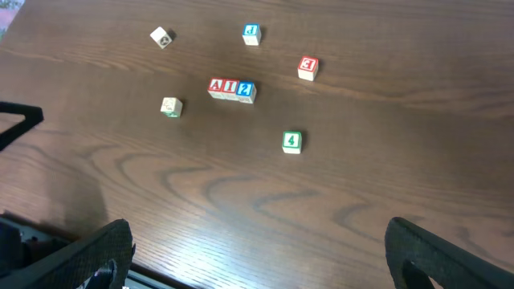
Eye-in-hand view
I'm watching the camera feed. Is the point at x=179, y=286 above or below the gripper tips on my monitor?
below
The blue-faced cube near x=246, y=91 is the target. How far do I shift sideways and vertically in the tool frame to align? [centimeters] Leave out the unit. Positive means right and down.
-1.7, 4.4
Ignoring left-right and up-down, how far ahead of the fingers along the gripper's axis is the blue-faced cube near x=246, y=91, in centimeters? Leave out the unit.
41.6
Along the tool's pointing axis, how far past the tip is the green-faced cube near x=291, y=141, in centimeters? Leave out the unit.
33.2
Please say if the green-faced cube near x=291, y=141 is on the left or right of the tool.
right
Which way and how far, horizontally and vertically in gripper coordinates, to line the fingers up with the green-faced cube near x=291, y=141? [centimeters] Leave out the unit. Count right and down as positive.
6.1, 11.0
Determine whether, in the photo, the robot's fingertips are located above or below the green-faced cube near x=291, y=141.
below
